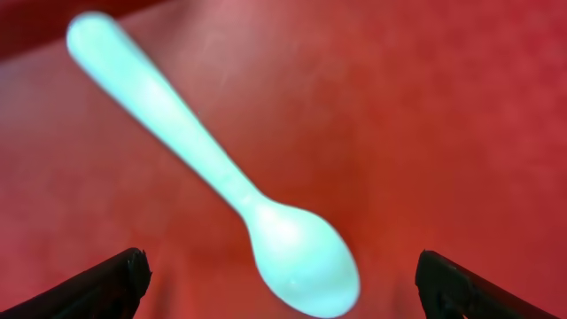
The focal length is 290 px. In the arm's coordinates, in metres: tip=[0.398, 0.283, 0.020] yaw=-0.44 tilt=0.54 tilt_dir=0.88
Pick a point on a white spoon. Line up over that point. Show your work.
White spoon: at (222, 178)
Where the gripper would land: (272, 250)
Error right in the picture ≈ -0.020 m
Error up in the picture ≈ 0.029 m
Picture right, in the arm's axes = (cos(yaw), sin(yaw)) = (cos(-0.44), sin(-0.44)) = (0.905, -0.426)
Picture up, in the arm's axes = (-sin(yaw), cos(yaw)) = (0.426, 0.905)
Move = error right × picture right + error up × picture up = -0.020 × (0.905, -0.426) + 0.029 × (0.426, 0.905) = (-0.006, 0.035) m
Target = tip + move = (0.398, 0.283) + (-0.006, 0.035) = (0.392, 0.318) m
Distance to move = √((-0.006)² + 0.035²) = 0.036 m
Lined up already (within 0.02 m)? 0.036 ≥ 0.02, so no
